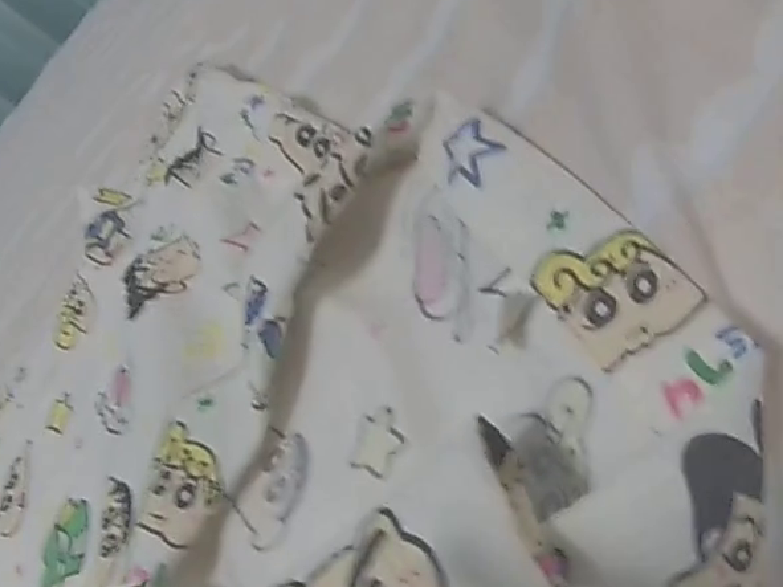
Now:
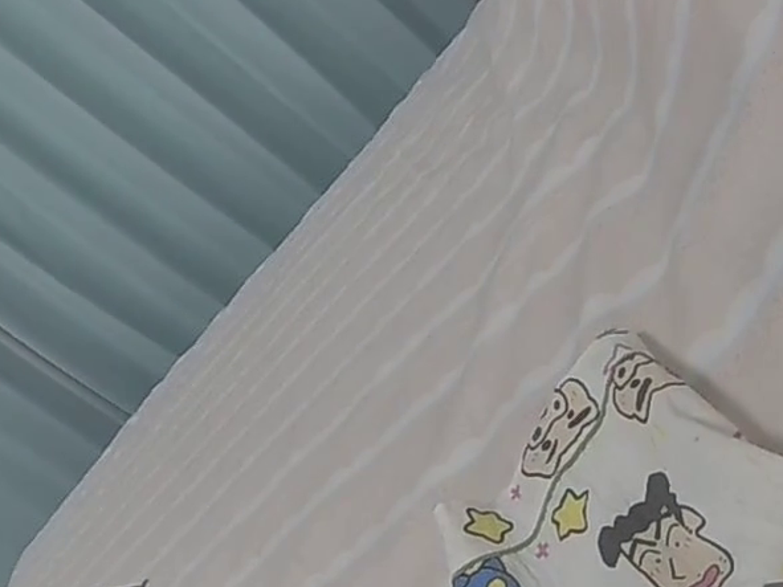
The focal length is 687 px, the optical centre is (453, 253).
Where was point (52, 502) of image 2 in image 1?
out of view
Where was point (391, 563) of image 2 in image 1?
[65, 263]
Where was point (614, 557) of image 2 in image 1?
[168, 180]
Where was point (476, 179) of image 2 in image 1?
out of view
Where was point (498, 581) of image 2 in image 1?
[109, 222]
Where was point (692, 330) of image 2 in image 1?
[249, 51]
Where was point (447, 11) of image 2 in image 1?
out of view
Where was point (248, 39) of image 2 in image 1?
out of view
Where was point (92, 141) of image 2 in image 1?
out of view
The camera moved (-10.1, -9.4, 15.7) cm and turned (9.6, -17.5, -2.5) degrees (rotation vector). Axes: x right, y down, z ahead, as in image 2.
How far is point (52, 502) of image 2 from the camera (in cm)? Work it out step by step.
In image 1: out of view, so can't triangulate
Estimated depth ≈ 162.9 cm
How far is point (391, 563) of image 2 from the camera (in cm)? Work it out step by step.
In image 1: (65, 263)
Lens distortion: too large to triangulate
Estimated depth ≈ 37.1 cm
